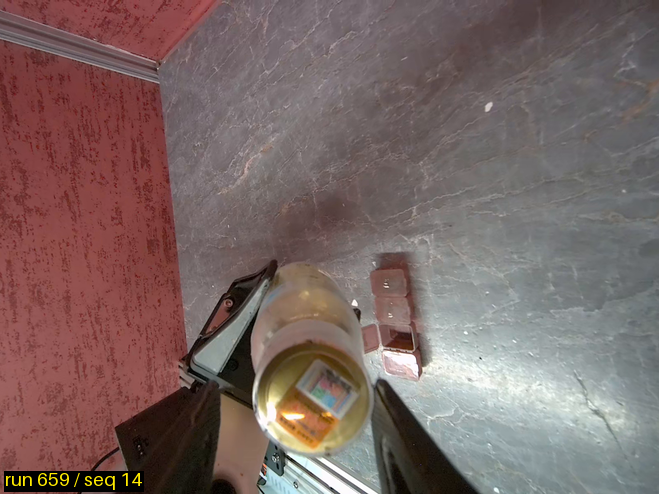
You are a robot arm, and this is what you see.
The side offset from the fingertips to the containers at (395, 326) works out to 4.6 in to the right.
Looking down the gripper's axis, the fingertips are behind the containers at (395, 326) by 6.8 in.
